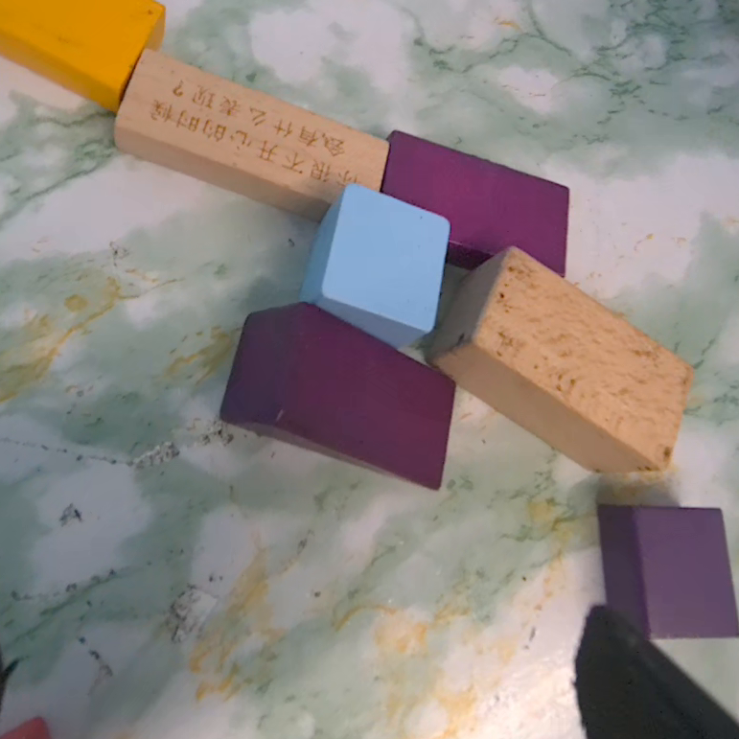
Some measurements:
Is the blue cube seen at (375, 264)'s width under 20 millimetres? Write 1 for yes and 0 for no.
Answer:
0
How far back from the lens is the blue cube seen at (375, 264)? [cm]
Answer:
16.2 centimetres
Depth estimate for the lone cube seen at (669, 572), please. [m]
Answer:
0.173 metres
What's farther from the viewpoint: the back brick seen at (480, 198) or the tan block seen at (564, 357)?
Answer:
the back brick
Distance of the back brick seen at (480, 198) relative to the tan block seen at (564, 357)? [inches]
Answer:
2.0 inches
